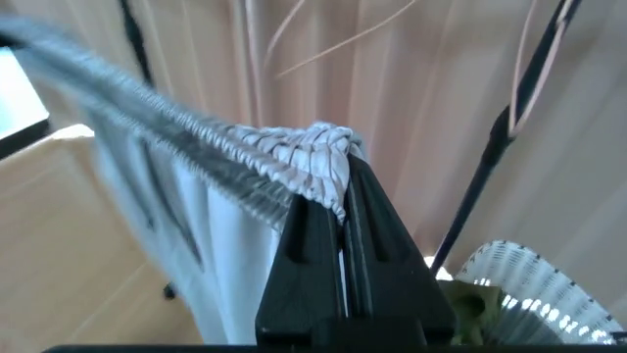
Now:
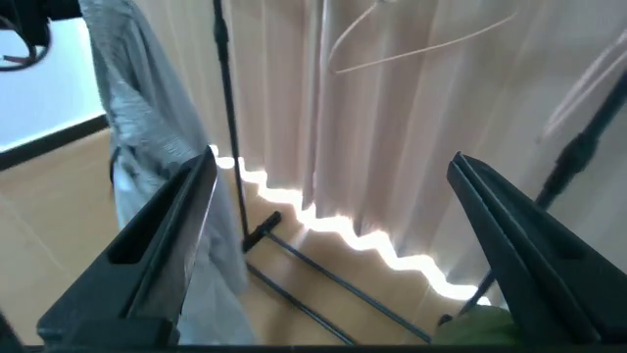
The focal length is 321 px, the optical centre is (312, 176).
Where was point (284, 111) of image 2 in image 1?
[222, 108]
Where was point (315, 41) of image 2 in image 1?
[243, 32]
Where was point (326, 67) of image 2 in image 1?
[261, 60]
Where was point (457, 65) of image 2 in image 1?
[388, 44]
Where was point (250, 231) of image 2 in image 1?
hidden
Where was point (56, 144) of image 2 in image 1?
out of view
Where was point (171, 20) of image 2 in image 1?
[77, 21]
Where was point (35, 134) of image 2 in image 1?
out of view
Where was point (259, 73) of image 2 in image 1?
[188, 71]
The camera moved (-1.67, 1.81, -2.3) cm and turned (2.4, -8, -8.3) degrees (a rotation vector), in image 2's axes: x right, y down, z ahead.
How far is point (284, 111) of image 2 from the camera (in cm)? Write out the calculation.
Match in image 1: (222, 108)
Lens distortion: small
Corrected for the turn = (222, 108) rotated by (-2.4, 8, 8.3) degrees = (279, 115)
Disparity in x = 279 - 284 = -5 px, too small to triangulate
Estimated depth ≈ 108.7 cm
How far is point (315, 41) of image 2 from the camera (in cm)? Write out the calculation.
Match in image 1: (243, 32)
Lens distortion: small
Corrected for the turn = (243, 32) rotated by (-2.4, 8, 8.3) degrees = (309, 45)
Disparity in x = 309 - 315 = -6 px, too small to triangulate
Estimated depth ≈ 87.1 cm
